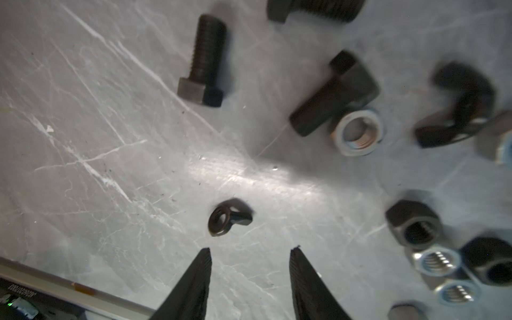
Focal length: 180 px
**Which direction on screen, down or up, brings the black hex nut at <413, 221> to the silver nut at <456, 290>?
A) down
B) up**
A) down

**From the camera's perspective, does the silver nut at <456, 290> sit right or left of the hand?
A) right
B) left**
A) right

**Hey, the gripper's getting a bit close to the black hex nut at <413, 221> — which way should it scoot sideways to back off?
A) right
B) left**
B) left

